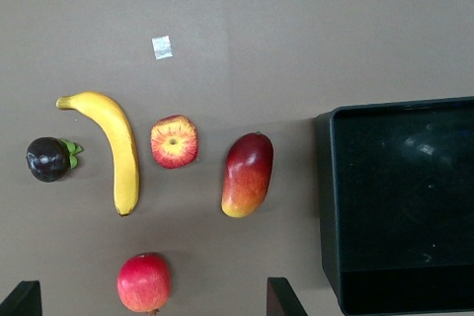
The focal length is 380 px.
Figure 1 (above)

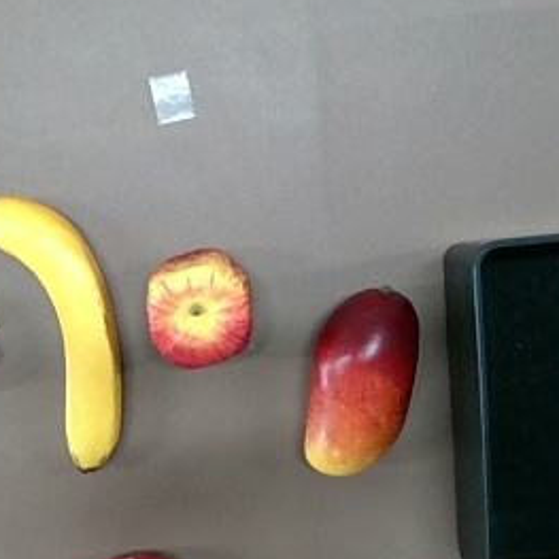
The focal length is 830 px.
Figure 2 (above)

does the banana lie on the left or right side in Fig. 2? left
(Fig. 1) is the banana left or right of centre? left
